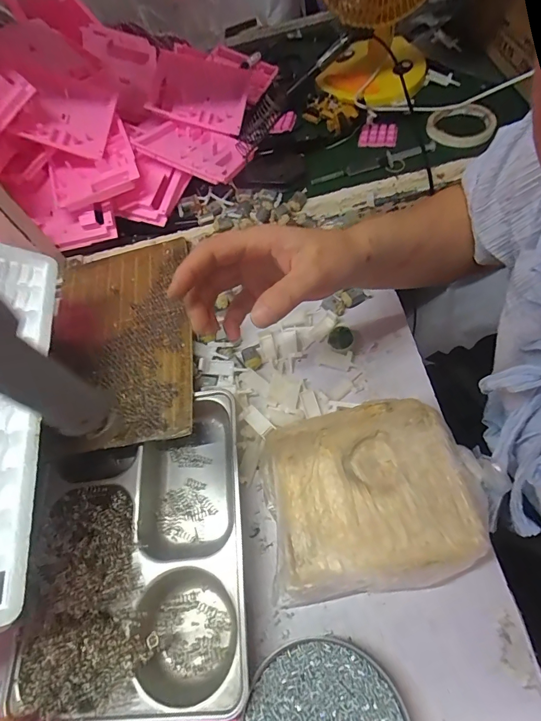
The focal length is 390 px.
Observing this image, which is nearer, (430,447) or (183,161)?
(430,447)

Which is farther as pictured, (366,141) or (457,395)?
(366,141)

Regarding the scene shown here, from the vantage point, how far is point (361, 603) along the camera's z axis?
0.354m

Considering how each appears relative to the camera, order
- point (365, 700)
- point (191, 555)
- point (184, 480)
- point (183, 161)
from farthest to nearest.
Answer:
1. point (183, 161)
2. point (184, 480)
3. point (191, 555)
4. point (365, 700)

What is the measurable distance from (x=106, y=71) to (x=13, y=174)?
9.59 inches

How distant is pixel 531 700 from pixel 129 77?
0.950 m

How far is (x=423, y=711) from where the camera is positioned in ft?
1.034

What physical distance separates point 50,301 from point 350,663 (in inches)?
17.45

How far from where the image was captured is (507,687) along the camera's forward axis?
1.040ft

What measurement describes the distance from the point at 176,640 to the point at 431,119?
2.558ft

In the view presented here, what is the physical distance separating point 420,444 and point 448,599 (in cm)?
13.6

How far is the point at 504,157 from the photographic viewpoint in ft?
1.065

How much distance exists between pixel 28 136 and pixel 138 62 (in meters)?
0.257

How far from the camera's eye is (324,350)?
1.574 feet

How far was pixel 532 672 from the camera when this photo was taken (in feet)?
1.045

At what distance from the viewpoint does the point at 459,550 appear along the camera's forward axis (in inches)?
13.38

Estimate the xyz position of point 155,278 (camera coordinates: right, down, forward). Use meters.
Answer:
(-0.155, -0.111, 0.525)

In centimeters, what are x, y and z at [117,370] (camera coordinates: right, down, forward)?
(-18.1, 1.1, 46.3)

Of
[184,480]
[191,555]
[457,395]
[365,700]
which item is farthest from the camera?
[457,395]

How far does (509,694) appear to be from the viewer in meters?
0.315

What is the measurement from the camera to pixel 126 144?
595mm

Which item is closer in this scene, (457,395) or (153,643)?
(153,643)

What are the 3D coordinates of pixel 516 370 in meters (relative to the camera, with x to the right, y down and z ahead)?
(0.179, 0.007, 0.283)
